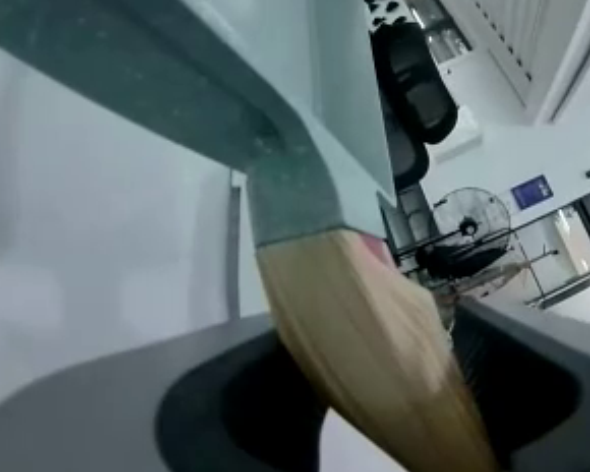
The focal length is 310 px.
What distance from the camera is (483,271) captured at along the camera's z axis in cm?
286.7

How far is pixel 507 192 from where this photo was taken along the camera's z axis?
9.549 ft

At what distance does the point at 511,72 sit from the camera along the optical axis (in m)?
2.79

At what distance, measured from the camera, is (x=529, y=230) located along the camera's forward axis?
116.97 inches

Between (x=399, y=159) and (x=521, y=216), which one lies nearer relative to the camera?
(x=399, y=159)

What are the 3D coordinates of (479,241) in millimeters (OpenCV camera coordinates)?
(1994, 140, 3038)

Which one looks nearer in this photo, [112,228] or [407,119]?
[112,228]

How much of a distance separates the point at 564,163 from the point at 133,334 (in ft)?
13.18

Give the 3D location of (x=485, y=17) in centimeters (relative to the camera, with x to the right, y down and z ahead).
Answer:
(247.3, -294.4, 291.3)

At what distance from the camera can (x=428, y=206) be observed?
3.25 metres

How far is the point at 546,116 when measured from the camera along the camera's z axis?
2.57 meters

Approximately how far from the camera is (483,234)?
2.98m

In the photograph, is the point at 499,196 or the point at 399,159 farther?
the point at 499,196

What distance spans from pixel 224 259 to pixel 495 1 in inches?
167.43

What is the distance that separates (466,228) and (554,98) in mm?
1726

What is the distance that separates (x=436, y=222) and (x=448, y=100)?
2.62 metres

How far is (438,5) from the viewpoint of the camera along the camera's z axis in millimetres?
3482

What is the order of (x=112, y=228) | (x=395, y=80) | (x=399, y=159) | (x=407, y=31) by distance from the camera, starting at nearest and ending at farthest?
(x=112, y=228)
(x=407, y=31)
(x=395, y=80)
(x=399, y=159)

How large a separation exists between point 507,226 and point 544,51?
1878 millimetres

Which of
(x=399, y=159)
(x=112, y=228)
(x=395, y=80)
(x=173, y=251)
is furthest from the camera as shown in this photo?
(x=399, y=159)

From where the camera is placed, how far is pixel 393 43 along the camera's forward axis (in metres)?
0.62

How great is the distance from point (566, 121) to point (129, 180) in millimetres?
4208

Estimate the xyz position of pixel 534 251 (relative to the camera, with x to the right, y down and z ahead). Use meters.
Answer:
(2.733, 0.331, 2.959)
